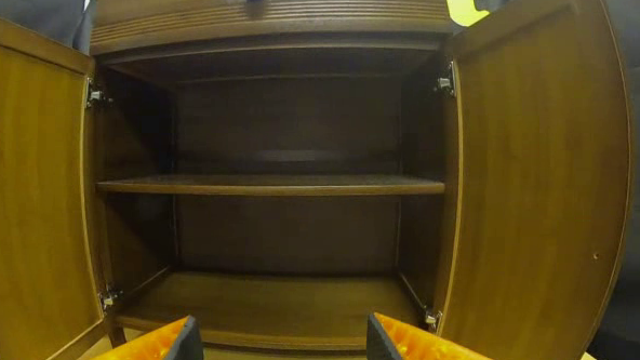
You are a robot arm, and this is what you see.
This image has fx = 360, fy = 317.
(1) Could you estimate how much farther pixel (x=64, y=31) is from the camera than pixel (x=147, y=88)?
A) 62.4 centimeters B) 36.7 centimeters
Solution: B) 36.7 centimeters
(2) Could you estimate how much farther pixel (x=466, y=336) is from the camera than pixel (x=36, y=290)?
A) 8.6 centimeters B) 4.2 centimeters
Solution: A) 8.6 centimeters
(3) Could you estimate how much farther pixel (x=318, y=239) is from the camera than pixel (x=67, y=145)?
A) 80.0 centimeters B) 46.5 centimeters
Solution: B) 46.5 centimeters
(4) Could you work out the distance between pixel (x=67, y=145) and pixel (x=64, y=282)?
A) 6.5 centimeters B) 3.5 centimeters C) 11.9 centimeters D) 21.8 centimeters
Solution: D) 21.8 centimeters
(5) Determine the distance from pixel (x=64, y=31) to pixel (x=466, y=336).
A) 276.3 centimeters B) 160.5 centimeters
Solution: B) 160.5 centimeters
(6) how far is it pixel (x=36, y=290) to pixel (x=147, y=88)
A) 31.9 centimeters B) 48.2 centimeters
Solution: B) 48.2 centimeters
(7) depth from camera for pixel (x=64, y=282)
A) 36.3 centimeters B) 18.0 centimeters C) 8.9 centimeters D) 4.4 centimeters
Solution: A) 36.3 centimeters
